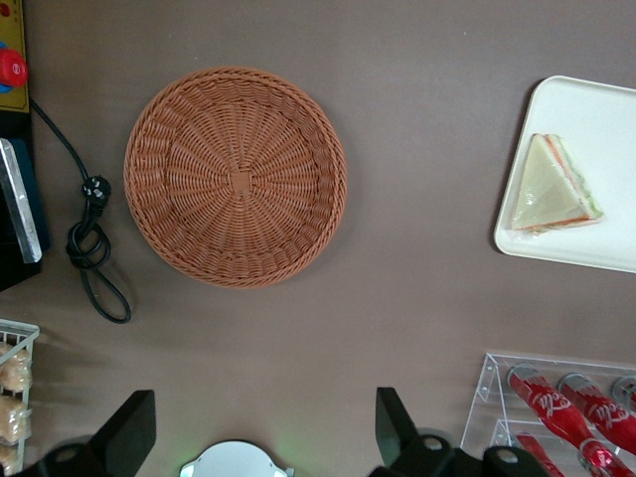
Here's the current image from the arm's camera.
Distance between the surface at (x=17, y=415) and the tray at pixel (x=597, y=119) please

994 mm

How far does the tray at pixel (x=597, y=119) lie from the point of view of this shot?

567 mm

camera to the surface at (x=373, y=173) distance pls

572 mm

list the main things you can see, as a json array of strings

["round wicker basket", "white plate", "wrapped sandwich", "red drink bottles", "clear plastic bin", "black power cord", "white wire basket", "red button", "black gripper fingers"]

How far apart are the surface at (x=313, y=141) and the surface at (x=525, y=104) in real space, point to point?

316 mm

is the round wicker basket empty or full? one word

empty

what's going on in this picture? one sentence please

a robot's wrist camera looks down at a grey-brown tabletop with various items spread around its edges and a round woven piece near the middle.

